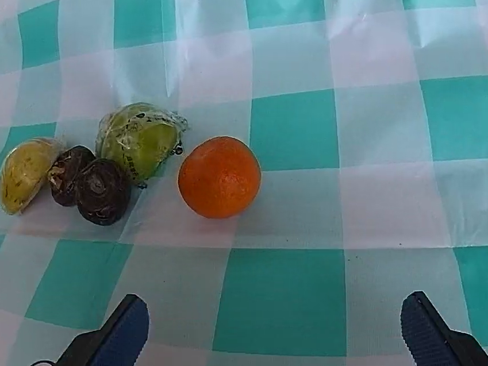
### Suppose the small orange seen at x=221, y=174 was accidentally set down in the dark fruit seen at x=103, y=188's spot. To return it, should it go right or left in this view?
right

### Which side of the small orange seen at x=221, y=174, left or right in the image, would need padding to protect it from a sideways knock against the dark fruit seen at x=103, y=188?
left

